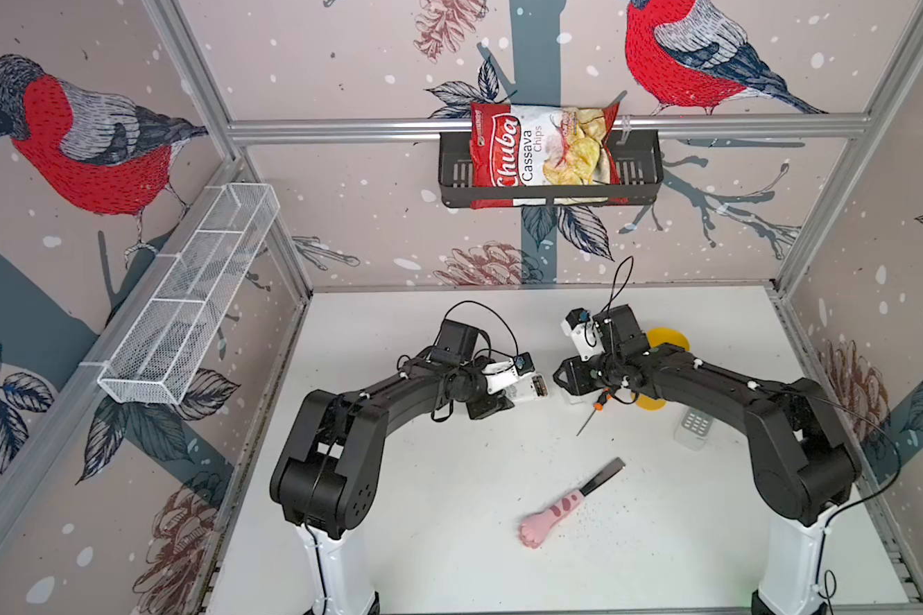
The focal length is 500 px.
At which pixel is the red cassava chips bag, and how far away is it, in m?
(520, 154), 0.888 m
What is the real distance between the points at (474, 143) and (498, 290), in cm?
43.7
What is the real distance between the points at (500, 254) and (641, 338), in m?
0.53
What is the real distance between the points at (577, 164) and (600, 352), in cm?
33.5
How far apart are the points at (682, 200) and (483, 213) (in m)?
0.44
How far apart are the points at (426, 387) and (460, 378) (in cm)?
10.3
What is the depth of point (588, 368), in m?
0.86
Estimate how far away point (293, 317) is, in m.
1.25
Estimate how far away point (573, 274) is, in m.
1.25
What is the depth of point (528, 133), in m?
0.88
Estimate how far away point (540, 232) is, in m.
1.17
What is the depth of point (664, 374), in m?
0.69
